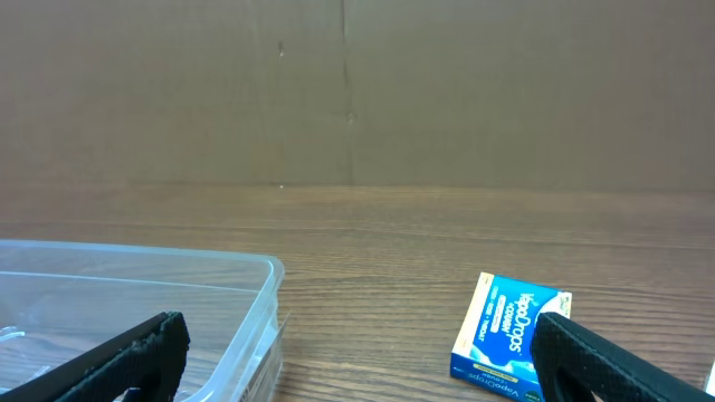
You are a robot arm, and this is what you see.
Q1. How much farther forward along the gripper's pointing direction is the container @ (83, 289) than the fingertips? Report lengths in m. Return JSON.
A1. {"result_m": 0.192}

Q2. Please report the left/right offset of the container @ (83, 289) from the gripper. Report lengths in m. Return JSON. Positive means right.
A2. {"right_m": -0.250}

